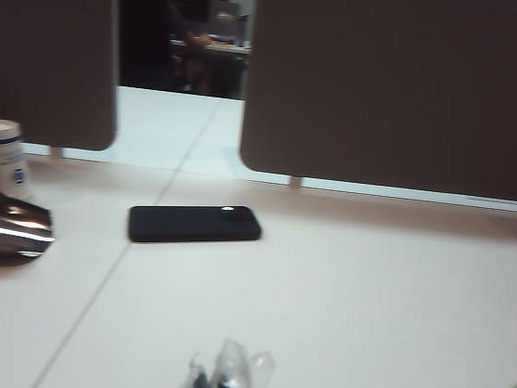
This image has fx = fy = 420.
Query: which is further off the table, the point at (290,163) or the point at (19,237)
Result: the point at (290,163)
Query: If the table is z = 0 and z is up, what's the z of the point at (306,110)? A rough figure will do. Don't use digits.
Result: thirteen centimetres
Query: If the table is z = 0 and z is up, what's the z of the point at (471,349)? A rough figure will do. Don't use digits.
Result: zero centimetres
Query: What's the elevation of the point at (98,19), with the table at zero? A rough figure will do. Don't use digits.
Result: twenty-two centimetres
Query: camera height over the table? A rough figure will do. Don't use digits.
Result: twenty-five centimetres
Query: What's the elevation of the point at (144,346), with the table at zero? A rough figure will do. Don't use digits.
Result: zero centimetres
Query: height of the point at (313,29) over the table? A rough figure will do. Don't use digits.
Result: twenty-four centimetres
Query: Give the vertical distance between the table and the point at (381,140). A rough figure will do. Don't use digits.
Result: nine centimetres
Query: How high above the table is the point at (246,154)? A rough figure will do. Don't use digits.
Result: five centimetres
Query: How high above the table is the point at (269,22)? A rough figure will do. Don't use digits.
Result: twenty-four centimetres
